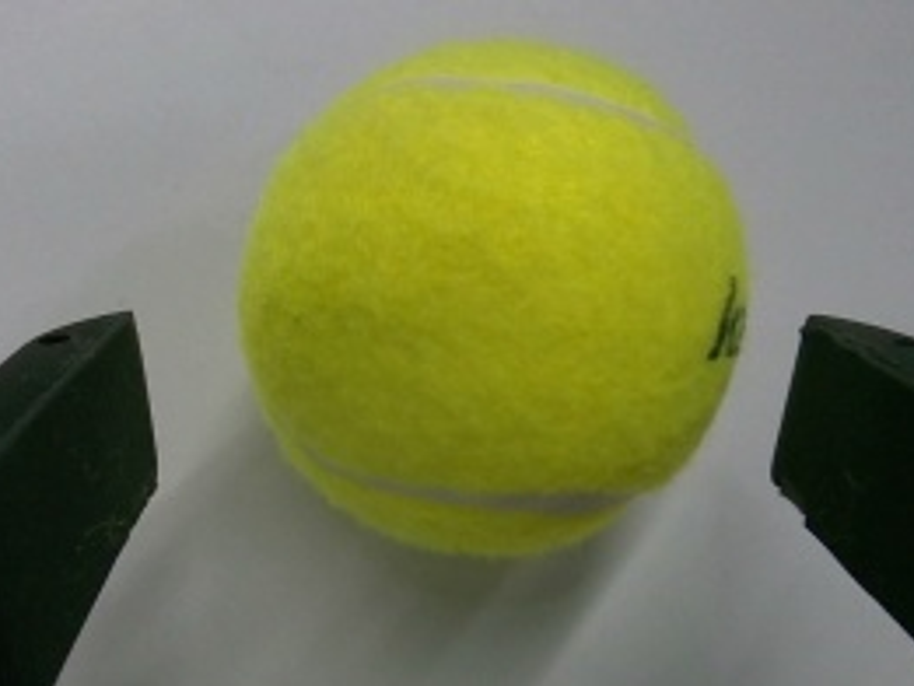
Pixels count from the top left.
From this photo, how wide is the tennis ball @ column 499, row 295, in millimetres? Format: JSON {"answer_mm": 59}
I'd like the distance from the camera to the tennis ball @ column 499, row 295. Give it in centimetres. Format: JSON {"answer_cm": 7.5}
